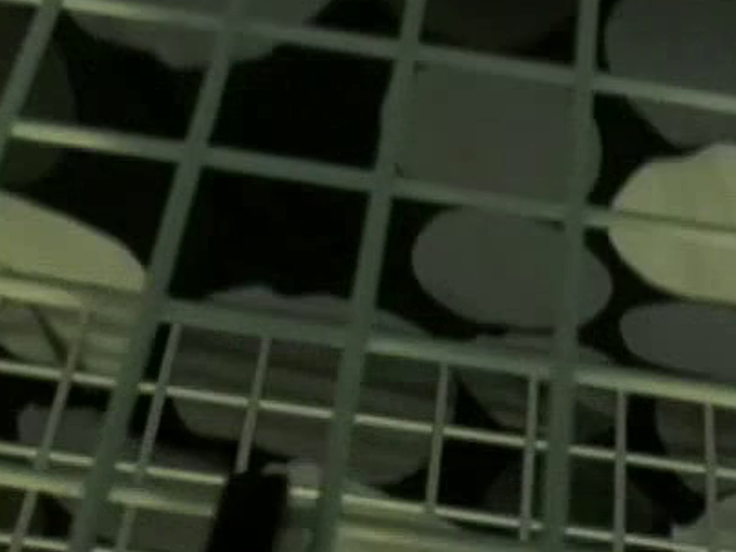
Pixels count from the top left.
Q: I'd like the distance from the camera to the point at (61,331).
A: That's 0.388 metres.
Q: is the point at (616,256) further away than 0.7 metres from cam
A: No
Q: Roughly how far is the point at (61,331) from the point at (700,150) in the actual scene?
A: My estimate is 0.186 metres.
Q: how far away is the point at (70,220) from the point at (515,101)
A: I get 0.123 metres.
Q: the point at (515,101) further than 0.59 metres from cam
A: No
